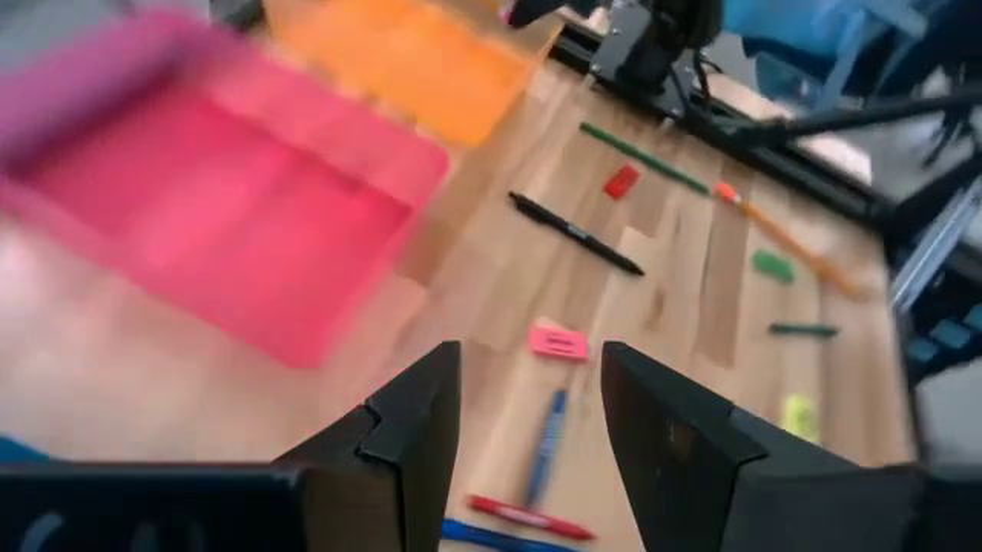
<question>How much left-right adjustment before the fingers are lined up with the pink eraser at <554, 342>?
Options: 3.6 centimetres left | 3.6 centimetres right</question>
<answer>3.6 centimetres right</answer>
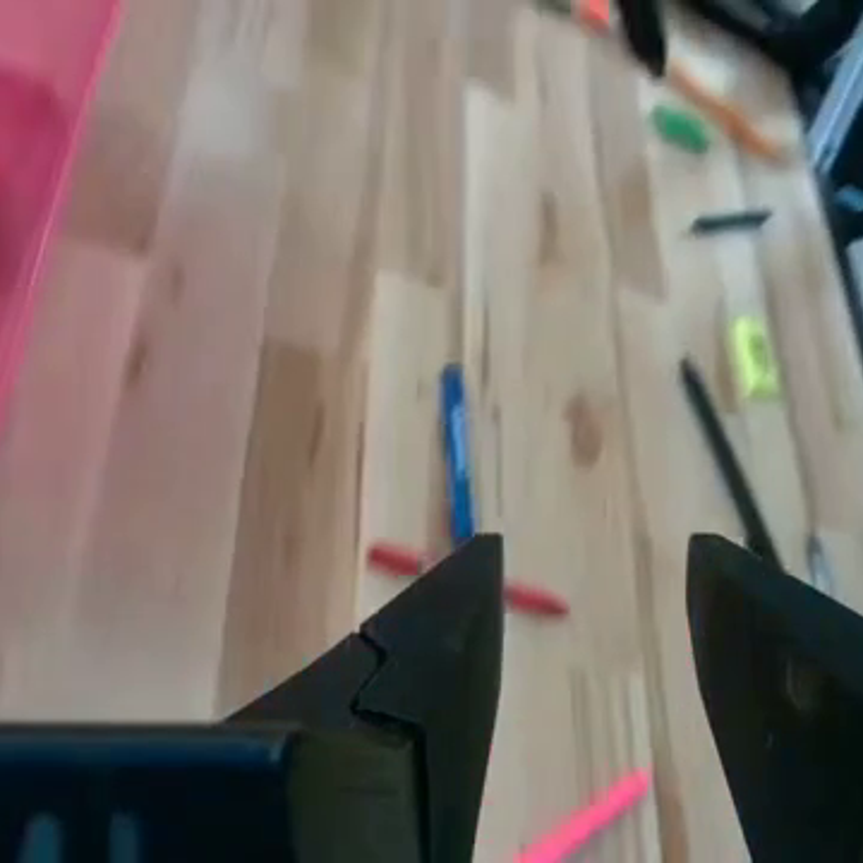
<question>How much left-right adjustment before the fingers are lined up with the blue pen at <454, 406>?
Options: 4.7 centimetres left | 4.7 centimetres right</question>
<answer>4.7 centimetres left</answer>
